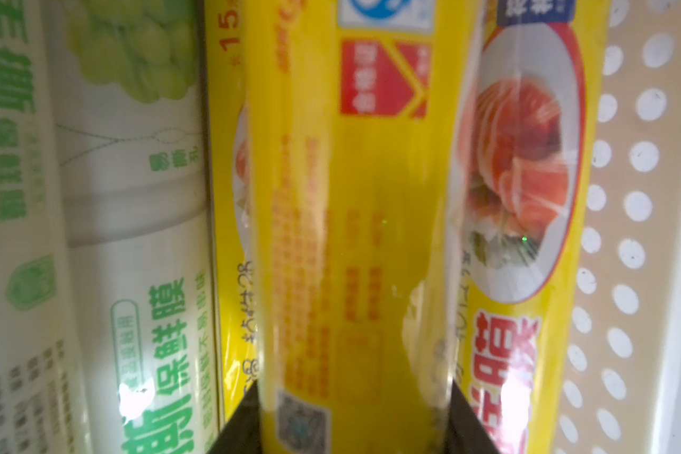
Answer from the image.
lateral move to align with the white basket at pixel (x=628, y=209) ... Right: 0.094 meters.
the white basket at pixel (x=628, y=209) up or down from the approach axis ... Up.
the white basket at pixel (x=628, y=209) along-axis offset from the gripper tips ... 0.043 meters.
